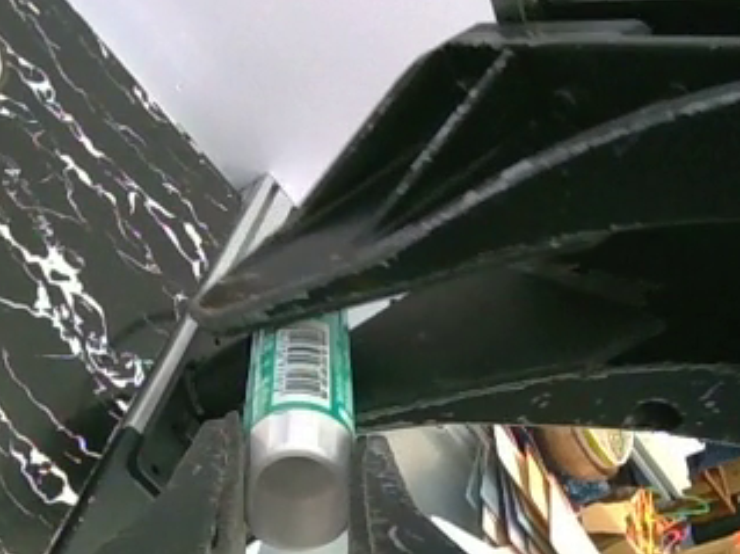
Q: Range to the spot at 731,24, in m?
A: 0.156
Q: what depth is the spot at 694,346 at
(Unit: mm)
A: 159
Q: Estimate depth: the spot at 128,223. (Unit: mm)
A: 677
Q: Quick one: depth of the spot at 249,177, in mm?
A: 891
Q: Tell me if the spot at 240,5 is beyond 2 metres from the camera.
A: No.
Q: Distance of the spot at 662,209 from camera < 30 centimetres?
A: Yes.
